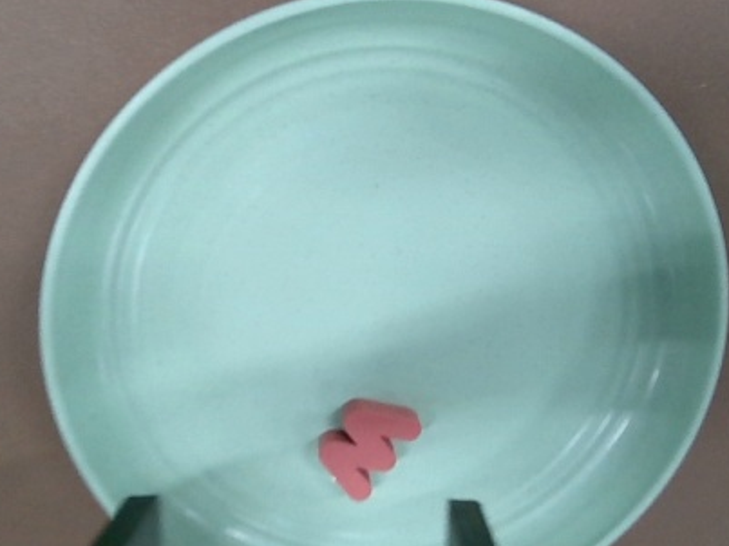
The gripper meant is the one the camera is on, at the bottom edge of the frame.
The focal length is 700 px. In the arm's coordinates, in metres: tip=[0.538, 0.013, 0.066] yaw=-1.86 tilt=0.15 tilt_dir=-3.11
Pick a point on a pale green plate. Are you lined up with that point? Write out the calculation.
Pale green plate: pixel (407, 197)
Where the gripper would land: (308, 408)
Offset right in the image ≈ 0.032 m
Offset up in the image ≈ 0.068 m
Image right, in the arm's axes = (cos(yaw), sin(yaw)) = (cos(-1.86), sin(-1.86)) = (-0.285, -0.958)
Image up, in the arm's axes = (-sin(yaw), cos(yaw)) = (0.958, -0.285)
Move = offset right · image right + offset up · image up = 0.032 · (-0.285, -0.958) + 0.068 · (0.958, -0.285) = (0.056, -0.050) m
Goal = tip + move = (0.538, 0.013) + (0.056, -0.050) = (0.594, -0.037) m
Distance to move = √(0.056² + (-0.050)²) = 0.075 m
Lined up (within 0.02 m)? 0.075 ≥ 0.02, so no
